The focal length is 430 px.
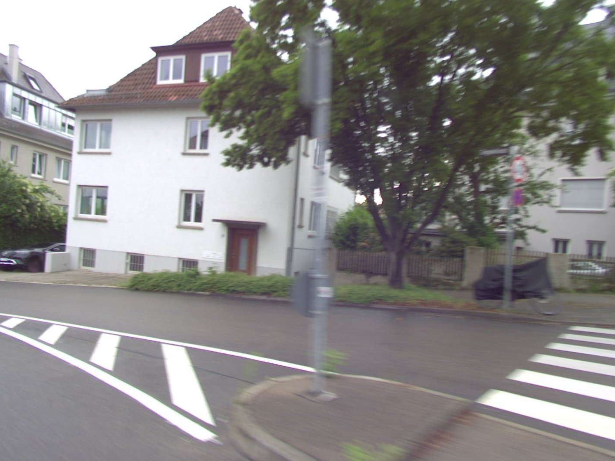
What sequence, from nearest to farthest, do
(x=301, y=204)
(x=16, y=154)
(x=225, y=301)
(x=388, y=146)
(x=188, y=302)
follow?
(x=388, y=146) → (x=188, y=302) → (x=225, y=301) → (x=301, y=204) → (x=16, y=154)

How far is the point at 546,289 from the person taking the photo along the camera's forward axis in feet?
30.2

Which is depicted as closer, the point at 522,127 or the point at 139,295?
the point at 522,127

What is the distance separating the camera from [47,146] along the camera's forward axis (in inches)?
1036

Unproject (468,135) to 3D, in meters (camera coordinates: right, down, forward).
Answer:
(4.05, -2.32, 11.06)

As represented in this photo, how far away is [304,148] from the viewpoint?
59.6 ft

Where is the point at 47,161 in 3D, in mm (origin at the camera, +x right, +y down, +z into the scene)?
(-16501, -4244, 26908)

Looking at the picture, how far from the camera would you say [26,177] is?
82.7 ft

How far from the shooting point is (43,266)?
65.0ft

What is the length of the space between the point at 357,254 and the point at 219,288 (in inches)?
293

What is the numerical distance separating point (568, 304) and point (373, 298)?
4.98 meters

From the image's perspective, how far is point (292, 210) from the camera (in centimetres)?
1686

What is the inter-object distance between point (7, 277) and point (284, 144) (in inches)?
560

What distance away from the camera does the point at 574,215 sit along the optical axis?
21003 millimetres

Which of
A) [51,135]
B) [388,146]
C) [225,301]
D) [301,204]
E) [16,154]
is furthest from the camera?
[51,135]

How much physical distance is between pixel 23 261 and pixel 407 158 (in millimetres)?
17555

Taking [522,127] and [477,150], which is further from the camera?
[522,127]

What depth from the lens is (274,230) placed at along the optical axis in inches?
658

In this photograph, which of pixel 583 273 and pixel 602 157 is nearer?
pixel 602 157

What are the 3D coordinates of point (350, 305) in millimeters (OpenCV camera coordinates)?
(1068, 1847, 11014)

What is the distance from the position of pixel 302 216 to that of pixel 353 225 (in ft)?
8.01

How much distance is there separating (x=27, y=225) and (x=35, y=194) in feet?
6.35

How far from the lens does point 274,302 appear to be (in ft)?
39.4
